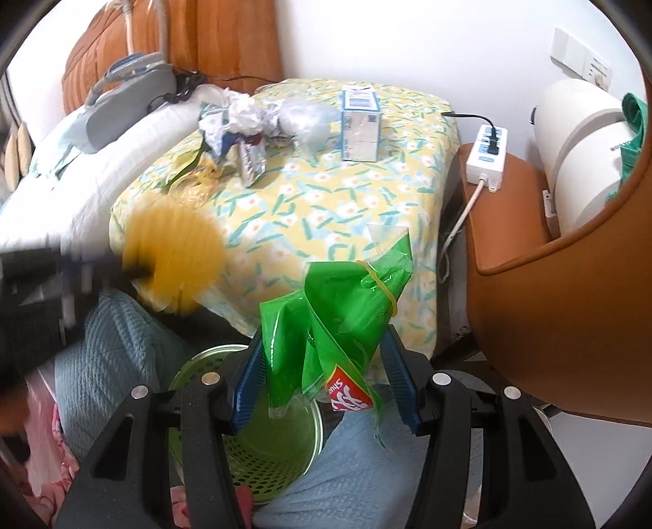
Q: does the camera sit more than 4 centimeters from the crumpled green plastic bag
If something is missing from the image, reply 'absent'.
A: yes
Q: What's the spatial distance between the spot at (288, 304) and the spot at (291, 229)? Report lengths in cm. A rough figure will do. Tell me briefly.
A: My estimate is 12 centimeters.
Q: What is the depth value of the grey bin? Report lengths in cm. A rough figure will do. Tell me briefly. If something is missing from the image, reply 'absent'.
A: absent
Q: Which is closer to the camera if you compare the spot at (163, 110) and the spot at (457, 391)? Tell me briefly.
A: Looks like the spot at (457, 391).
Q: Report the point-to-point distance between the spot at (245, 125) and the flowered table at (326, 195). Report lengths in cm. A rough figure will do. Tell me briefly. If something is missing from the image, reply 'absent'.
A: Straight line: 11 centimeters.
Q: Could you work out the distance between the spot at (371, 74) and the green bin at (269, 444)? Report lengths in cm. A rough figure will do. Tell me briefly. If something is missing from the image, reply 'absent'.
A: Roughly 90 centimeters.
